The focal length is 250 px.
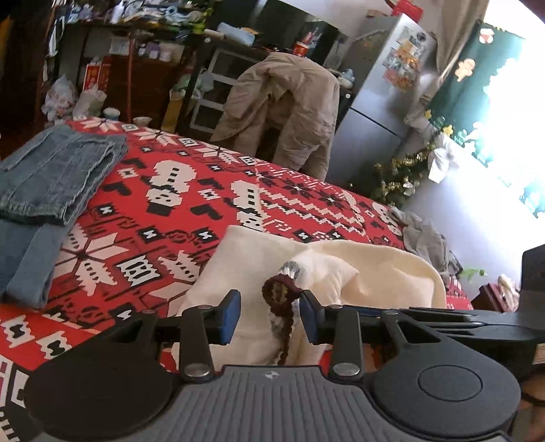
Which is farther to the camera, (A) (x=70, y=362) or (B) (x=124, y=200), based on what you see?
(B) (x=124, y=200)

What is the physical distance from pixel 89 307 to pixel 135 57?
1685 millimetres

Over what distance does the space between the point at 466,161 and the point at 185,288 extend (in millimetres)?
1472

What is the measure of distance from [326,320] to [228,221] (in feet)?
0.836

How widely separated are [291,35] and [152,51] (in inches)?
37.80

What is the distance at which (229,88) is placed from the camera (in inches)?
60.24

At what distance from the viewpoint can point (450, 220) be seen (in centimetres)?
115.8

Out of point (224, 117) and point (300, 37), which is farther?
point (300, 37)

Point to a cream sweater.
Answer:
(374, 272)

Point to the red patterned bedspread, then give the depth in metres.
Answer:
(170, 210), 0.301 metres

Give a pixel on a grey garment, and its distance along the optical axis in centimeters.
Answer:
[425,238], 50.4 centimeters

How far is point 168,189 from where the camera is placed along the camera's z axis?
1.080 feet

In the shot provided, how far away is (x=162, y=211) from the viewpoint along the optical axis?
29.4 cm

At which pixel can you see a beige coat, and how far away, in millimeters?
[289, 112], 1013 millimeters

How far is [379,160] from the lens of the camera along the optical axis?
161.6cm

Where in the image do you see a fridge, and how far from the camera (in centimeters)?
[381, 102], 133.3 centimeters

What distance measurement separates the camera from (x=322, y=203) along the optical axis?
1.611 ft

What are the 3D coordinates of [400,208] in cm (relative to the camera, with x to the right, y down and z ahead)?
(83.1, -19.6, 150.3)

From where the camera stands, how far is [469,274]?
97.1 centimetres

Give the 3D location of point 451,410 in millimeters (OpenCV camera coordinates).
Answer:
(42, 40, 38)

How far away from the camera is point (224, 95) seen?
5.111 feet
